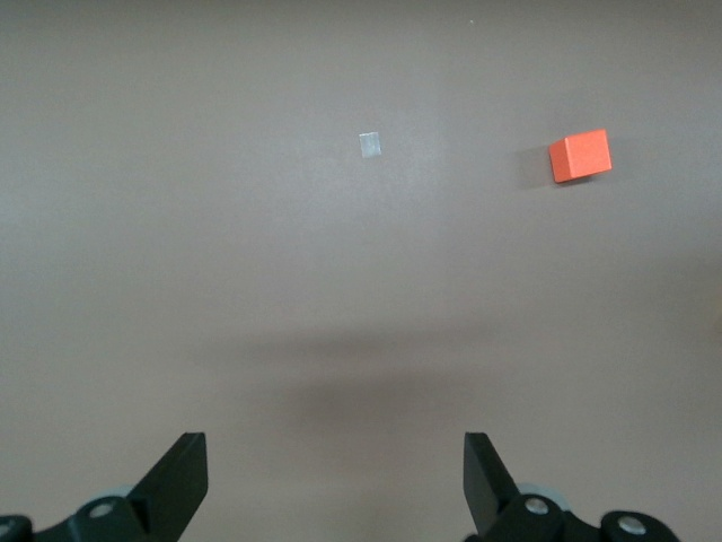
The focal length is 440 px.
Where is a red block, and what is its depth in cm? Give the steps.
Location: (580, 155)
Opposite edges: (575, 134), (585, 175)
Apparent size = sqrt((585 - 575)^2 + (175 - 134)^2) = 42 px
Real size: about 5.0 cm
Distance from the camera = focal length * real size / apparent size = 440 * 5.0 / 42 = 52.4 cm
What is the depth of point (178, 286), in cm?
57.6
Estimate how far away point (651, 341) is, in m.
0.578
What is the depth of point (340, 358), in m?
0.582
